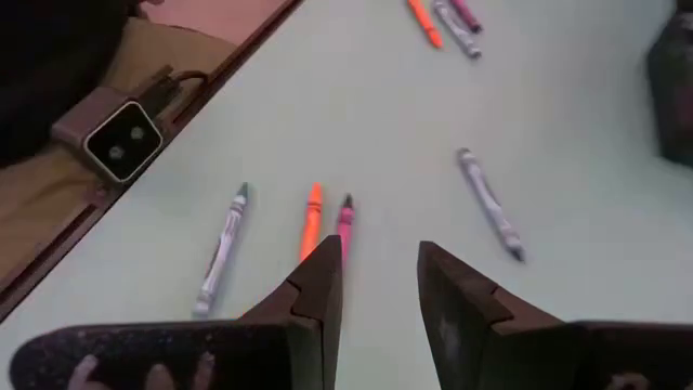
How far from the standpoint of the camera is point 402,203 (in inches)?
9.28

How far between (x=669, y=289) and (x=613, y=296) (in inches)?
1.61

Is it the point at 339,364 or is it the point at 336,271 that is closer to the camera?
the point at 336,271

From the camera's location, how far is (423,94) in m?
0.290

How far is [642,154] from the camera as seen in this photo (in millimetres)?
276

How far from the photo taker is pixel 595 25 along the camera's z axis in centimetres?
35.8

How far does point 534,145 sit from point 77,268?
0.311 m

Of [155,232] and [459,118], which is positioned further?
[459,118]

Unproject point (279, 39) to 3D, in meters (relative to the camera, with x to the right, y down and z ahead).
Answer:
(-0.063, -0.139, 0.309)

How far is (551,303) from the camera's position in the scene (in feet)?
0.680

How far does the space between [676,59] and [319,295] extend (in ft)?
1.200

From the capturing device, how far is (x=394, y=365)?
0.585ft

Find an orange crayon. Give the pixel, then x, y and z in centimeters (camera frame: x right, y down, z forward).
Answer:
[312, 220], at (-2.3, 1.4, 20.7)

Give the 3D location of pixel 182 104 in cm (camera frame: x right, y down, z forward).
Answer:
(-12.4, -6.8, 25.7)

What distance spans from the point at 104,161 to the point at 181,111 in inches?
2.93

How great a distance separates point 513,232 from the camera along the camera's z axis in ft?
0.744

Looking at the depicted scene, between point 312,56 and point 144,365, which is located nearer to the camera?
point 144,365

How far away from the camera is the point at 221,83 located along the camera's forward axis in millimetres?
275
